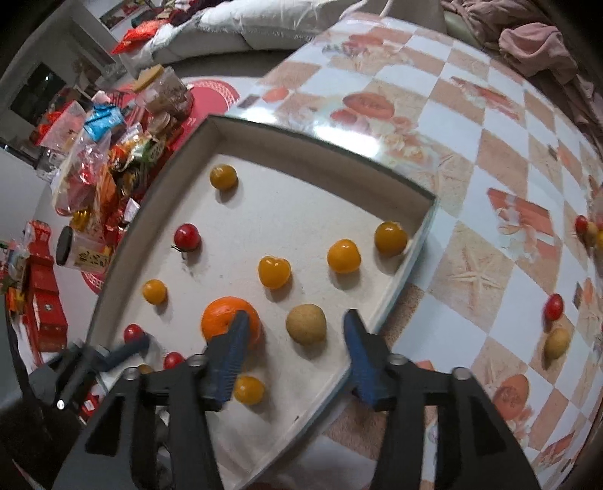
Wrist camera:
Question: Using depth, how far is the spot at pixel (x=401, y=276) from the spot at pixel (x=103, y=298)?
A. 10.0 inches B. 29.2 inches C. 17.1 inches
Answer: A

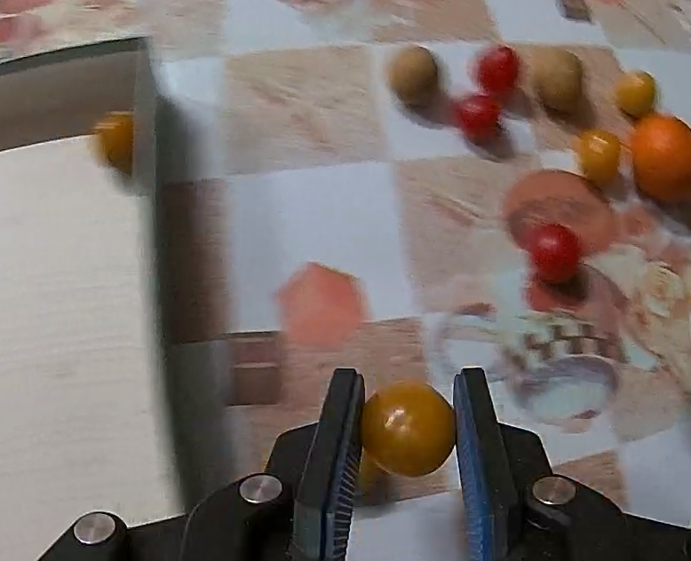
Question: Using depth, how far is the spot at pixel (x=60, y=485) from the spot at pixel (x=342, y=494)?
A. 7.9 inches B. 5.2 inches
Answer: B

